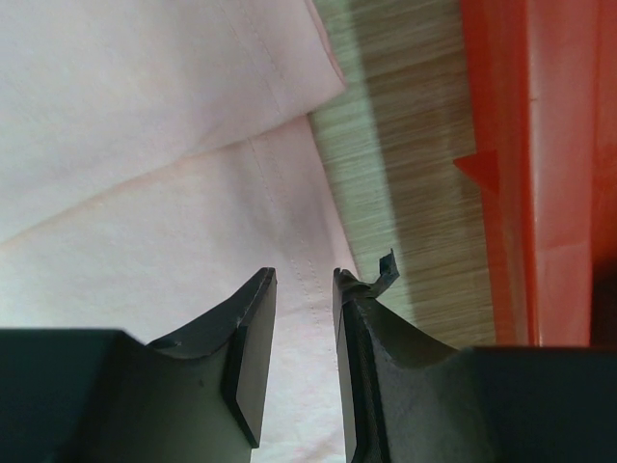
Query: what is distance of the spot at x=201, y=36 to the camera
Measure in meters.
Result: 0.132 m
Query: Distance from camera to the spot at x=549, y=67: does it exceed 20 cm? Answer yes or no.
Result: no
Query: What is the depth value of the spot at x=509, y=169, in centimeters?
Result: 7.8 cm
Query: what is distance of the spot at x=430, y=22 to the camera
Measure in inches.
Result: 5.1 in
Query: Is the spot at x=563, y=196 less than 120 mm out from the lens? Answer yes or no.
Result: yes
